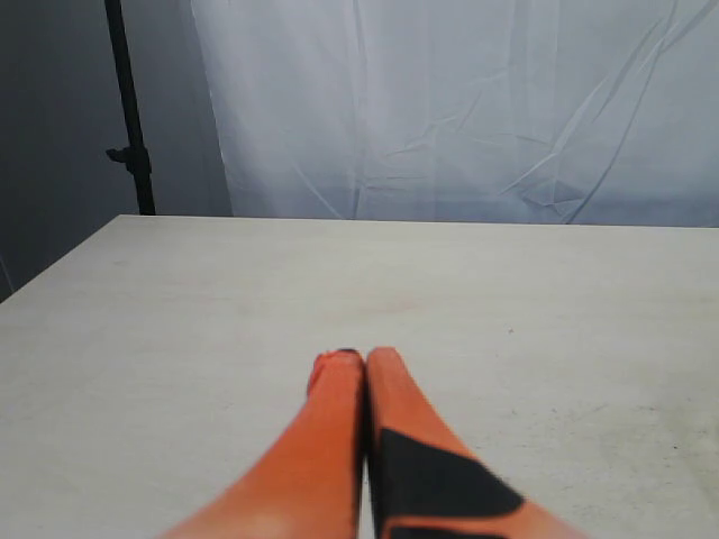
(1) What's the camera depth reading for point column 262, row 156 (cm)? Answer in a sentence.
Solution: It's roughly 77 centimeters from the lens.
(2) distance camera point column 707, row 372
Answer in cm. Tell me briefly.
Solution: Depth: 43 centimeters.
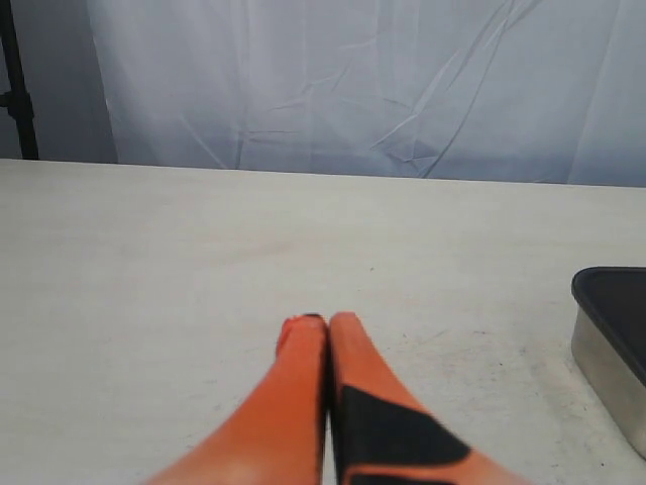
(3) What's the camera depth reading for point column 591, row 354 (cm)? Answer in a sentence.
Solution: It's roughly 36 centimeters from the lens.
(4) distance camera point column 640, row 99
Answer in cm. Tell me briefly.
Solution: Depth: 72 centimeters.
